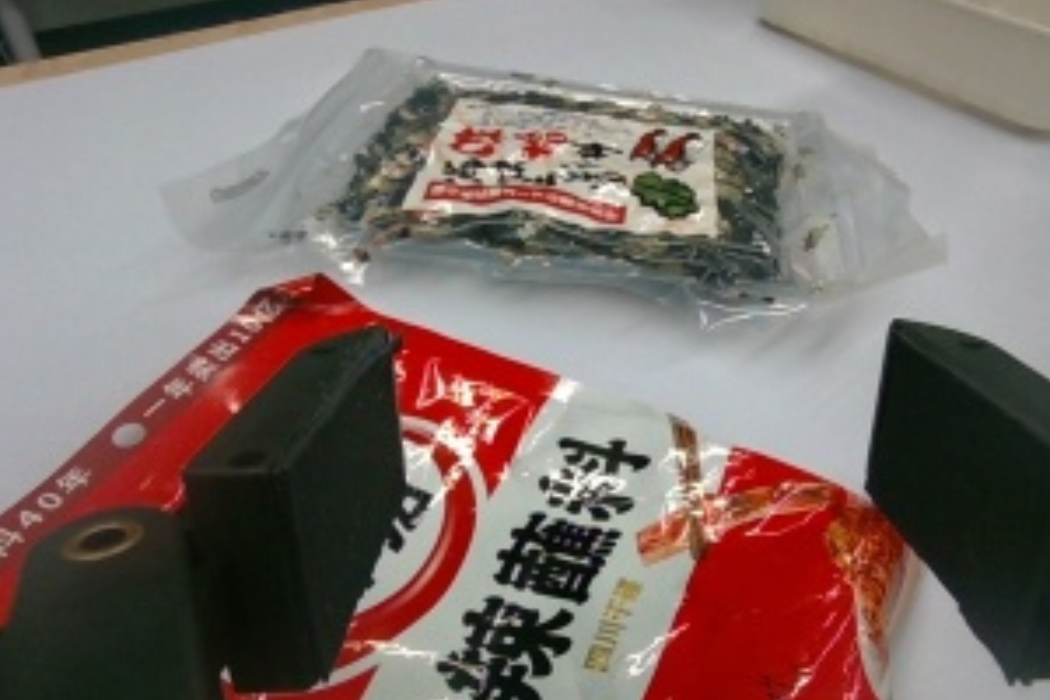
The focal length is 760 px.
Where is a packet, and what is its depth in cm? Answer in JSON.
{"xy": [516, 173], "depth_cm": 30.4}
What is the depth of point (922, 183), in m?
0.36
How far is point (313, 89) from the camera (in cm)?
38.0
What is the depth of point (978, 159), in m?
0.39
